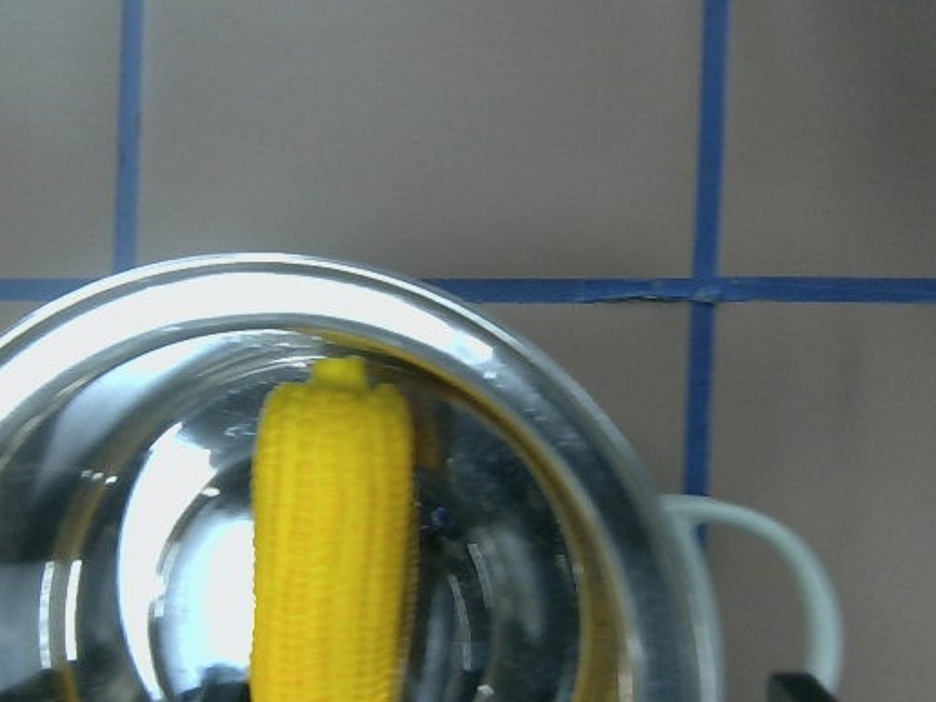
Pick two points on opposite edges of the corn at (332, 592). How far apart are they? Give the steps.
Actual size: about 5.0 cm
Endpoints: (256, 592), (408, 593)
Size in the image = sqrt((408 - 256)^2 + (593 - 592)^2) = 152 px
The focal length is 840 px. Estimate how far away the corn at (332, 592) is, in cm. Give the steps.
Distance = focal length * actual size / size in the image = 840 * 5.0 / 152 = 27.6 cm
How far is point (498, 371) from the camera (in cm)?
22.1
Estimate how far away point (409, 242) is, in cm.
35.2
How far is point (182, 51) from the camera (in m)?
0.360
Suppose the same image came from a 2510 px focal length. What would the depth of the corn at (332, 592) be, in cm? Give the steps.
Distance = focal length * actual size / size in the image = 2510 * 5.0 / 152 = 82.6 cm
